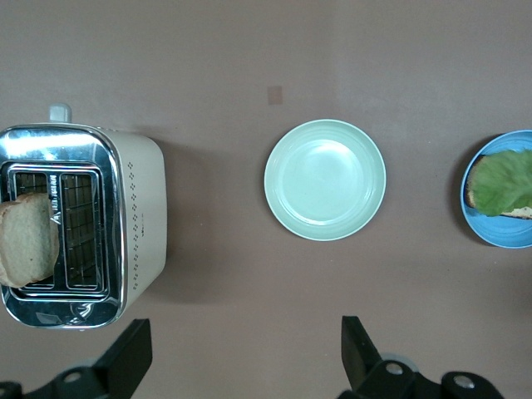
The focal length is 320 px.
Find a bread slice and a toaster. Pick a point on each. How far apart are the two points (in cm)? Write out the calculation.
Bread slice: pixel (28, 233), depth ≈ 36.3 cm
Toaster: pixel (100, 174), depth ≈ 36.7 cm
Offset across the image ≈ 10.5 cm
Depth offset = 36.7 - 36.3 = 0.4 cm
Distance = √(offset across the image² + depth offset²) = √(10.5² + 0.4²) = 10.5 cm
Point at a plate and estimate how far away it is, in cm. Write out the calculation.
Pixel: (326, 170)
Opposite edges: (264, 179), (385, 179)
Span in the image = 385 - 264 = 121 px
Physical span ≈ 19.9 cm
Depth = focal length × physical span / span in the image = 320 × 19.9 / 121 = 52.6 cm
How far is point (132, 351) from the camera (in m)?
0.13
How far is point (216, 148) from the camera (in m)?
0.54
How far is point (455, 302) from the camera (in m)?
0.58
